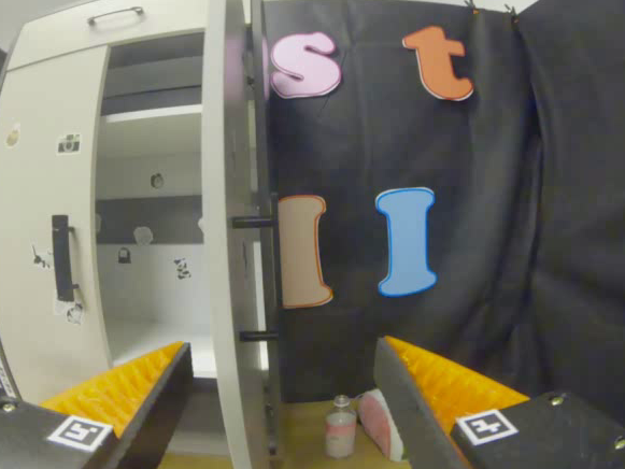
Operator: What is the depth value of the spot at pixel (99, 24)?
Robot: Approximately 43.2 cm.
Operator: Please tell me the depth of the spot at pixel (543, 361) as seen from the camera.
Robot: It's about 77.0 cm away.
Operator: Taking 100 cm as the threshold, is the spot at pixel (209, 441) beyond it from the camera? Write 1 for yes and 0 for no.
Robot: 0
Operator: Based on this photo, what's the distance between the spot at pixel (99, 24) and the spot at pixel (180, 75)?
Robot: 23.4 cm
